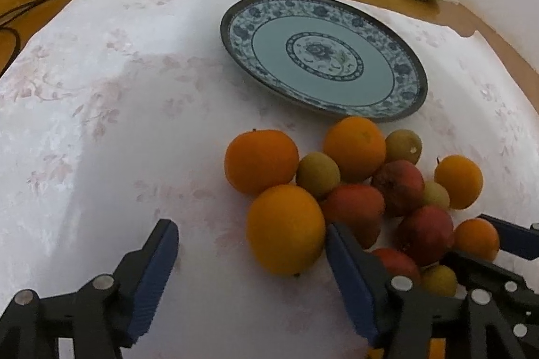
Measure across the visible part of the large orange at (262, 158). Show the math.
Actual span ≈ 3.5 cm
Edge pixels: (225, 173), (296, 146)
Apparent span = √((296 - 225)² + (173 - 146)²) = 76 px
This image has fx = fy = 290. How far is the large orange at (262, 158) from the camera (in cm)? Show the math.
Depth = focal length · actual span / apparent span = 290 · 3.5 / 76 = 13.4 cm
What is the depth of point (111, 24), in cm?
22.9
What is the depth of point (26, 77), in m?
0.18
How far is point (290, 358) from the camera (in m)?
0.10
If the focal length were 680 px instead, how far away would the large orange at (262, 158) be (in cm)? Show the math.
Depth = focal length · actual span / apparent span = 680 · 3.5 / 76 = 31.3 cm
